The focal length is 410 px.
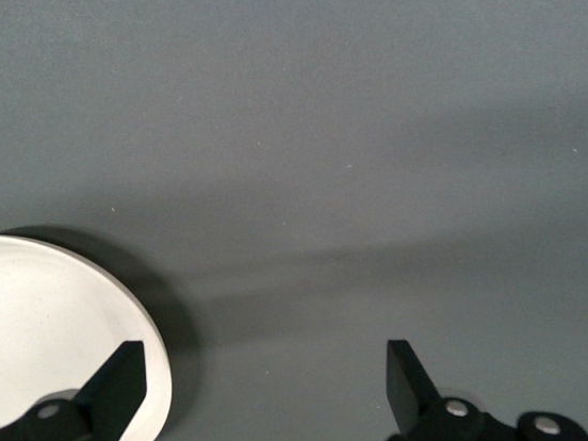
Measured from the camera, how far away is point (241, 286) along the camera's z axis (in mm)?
277

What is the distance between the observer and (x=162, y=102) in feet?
0.773

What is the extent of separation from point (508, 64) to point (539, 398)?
0.239 m

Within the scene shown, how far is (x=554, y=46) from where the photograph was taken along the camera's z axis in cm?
22.3

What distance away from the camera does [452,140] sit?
24.1 centimetres

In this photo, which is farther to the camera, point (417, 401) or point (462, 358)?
point (462, 358)

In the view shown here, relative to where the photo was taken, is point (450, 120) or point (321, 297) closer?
point (450, 120)

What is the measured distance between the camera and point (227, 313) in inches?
11.21

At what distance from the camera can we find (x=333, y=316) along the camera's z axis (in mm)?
284

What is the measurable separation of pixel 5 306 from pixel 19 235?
56 mm

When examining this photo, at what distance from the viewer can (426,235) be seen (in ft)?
0.862

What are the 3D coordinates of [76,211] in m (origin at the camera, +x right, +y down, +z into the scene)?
(-0.140, -0.006, 0.260)

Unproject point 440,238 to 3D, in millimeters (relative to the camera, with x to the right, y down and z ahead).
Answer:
(93, 11, 263)

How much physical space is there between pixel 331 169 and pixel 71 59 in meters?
0.163

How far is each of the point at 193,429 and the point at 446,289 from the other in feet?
0.720

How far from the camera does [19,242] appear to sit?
238 mm

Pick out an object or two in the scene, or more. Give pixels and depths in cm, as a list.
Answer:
- round cream plate (16, 337): 29.2 cm

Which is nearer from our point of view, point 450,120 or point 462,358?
point 450,120
